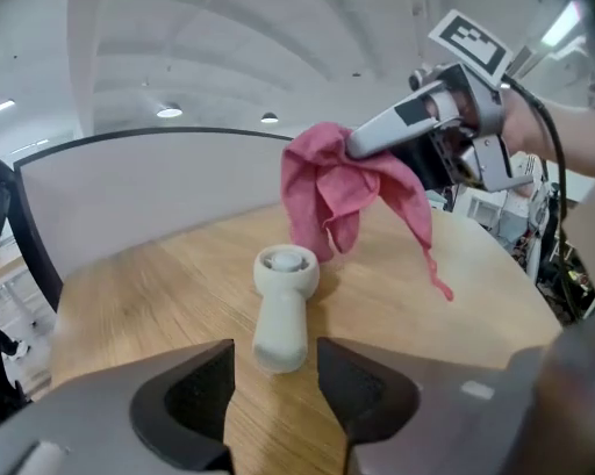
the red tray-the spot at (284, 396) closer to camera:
Not in view
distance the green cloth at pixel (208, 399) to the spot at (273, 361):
Green cloth not visible
the spot at (422, 152) distance from lens:
149 mm
3D dist the spot at (167, 220) to the cloth at pixel (346, 189):
409 mm
the spot at (210, 275) observed depth:
225 mm
